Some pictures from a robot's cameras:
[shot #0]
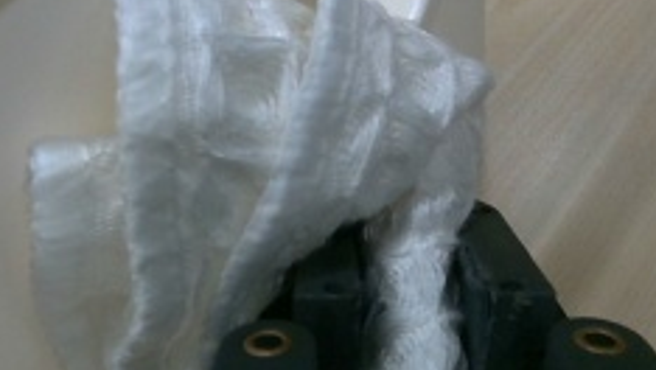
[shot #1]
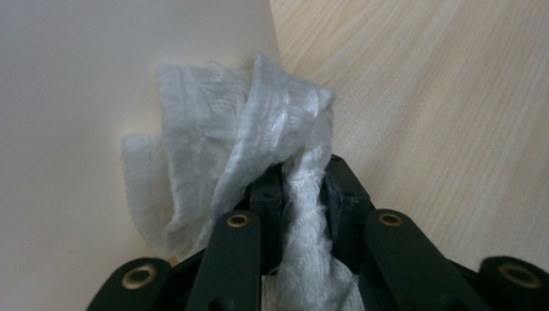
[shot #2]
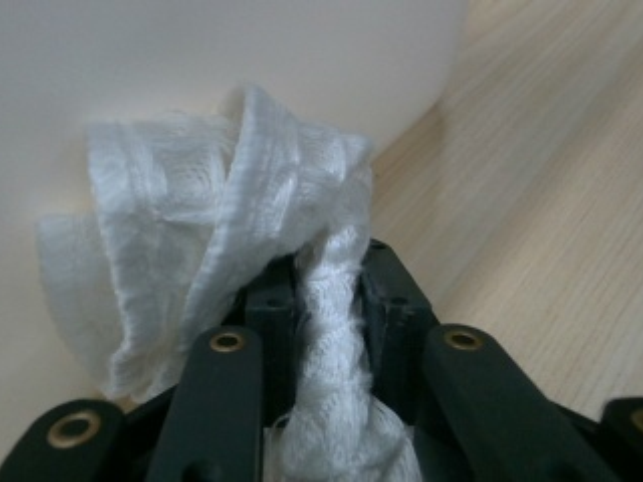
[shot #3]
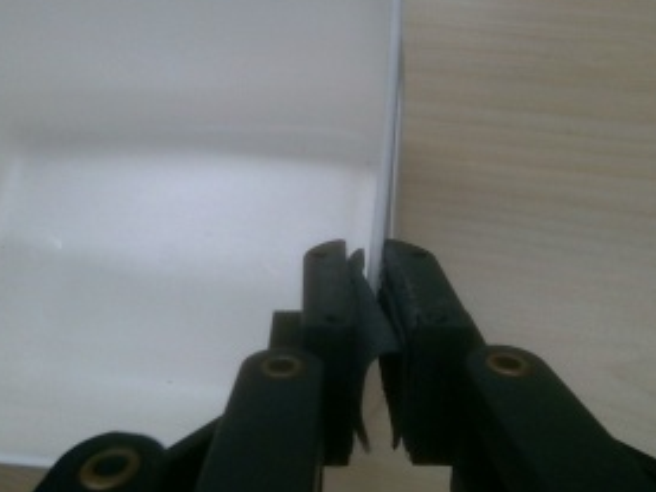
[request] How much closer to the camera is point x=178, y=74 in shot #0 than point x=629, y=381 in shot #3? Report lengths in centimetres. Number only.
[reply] 14.6
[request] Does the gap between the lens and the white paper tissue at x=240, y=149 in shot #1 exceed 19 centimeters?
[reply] No.
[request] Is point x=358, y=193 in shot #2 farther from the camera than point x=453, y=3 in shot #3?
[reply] No.
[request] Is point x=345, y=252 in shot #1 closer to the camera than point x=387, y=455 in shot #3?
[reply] Yes.
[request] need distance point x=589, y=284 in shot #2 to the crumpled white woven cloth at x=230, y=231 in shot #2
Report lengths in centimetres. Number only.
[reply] 11.6
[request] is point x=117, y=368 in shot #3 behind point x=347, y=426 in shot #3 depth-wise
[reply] Yes.
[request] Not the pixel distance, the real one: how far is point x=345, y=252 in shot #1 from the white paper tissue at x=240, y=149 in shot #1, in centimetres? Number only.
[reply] 4.1
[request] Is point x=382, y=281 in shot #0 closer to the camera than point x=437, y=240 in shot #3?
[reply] Yes.
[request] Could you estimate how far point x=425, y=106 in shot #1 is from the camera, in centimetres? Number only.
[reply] 14.4
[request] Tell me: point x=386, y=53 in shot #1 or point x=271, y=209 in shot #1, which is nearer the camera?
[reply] point x=271, y=209 in shot #1
